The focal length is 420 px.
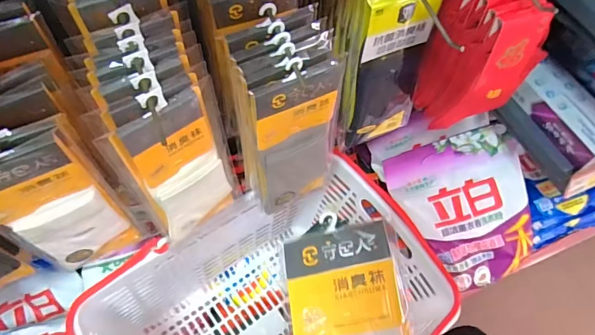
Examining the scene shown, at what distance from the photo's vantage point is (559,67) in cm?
66.2

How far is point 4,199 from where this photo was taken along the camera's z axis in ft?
1.227

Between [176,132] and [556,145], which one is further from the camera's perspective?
[556,145]

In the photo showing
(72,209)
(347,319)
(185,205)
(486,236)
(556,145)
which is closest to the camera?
(347,319)

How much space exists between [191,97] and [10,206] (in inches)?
7.54

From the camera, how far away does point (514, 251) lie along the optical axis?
0.780 metres

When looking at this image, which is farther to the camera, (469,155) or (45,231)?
(469,155)

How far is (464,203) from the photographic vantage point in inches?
30.94

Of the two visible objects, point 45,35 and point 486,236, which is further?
point 486,236

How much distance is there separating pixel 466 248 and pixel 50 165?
0.685 metres

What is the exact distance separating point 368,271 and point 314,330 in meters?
0.063

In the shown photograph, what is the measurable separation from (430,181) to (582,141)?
249mm

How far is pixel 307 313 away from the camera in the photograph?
0.337m

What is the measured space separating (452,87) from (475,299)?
964mm

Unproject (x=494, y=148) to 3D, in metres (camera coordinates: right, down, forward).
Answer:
(0.373, -0.036, 0.802)

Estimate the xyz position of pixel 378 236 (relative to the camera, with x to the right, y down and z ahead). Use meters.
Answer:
(0.067, 0.057, 0.350)

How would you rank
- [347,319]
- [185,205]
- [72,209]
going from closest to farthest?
[347,319] < [72,209] < [185,205]

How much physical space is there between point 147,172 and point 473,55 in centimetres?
36.5

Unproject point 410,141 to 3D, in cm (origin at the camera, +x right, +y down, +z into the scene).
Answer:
(22.0, -5.0, 82.8)

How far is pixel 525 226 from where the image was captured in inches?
30.66

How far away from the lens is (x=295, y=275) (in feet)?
1.186

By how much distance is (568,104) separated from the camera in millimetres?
629

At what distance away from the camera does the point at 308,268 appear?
36.0cm
